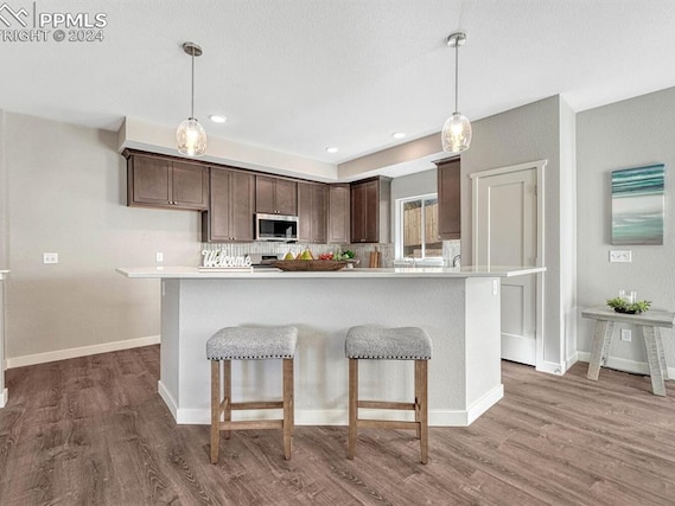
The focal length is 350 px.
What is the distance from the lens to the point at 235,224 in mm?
4866

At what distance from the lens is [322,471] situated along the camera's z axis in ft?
6.10

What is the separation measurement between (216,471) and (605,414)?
2618 millimetres

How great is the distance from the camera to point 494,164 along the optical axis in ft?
12.1

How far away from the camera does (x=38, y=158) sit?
367cm

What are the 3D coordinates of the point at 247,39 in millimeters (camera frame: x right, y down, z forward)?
(-613, -1452, 2369)

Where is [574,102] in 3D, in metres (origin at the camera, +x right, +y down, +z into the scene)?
(2.30, -1.46, 3.37)

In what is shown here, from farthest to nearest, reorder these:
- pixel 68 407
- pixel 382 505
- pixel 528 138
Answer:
pixel 528 138
pixel 68 407
pixel 382 505

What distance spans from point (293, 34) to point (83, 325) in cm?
379

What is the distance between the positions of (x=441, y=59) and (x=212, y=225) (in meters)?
3.39

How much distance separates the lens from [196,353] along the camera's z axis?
2.35 meters

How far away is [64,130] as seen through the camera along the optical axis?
12.5 feet

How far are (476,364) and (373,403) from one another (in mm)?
840

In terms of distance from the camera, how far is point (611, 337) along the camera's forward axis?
3.38 meters

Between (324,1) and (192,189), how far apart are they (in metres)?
3.09

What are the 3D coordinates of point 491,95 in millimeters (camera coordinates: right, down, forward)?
(1426, -1459, 3217)

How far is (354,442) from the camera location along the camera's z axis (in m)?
1.96

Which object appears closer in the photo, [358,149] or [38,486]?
[38,486]

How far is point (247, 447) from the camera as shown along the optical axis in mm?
2091

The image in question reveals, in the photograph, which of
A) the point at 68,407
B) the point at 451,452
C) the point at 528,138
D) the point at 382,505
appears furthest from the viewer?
the point at 528,138

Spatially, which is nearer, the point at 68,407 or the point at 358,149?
the point at 68,407

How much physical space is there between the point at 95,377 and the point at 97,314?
1025mm

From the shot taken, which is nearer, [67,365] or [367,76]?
[367,76]
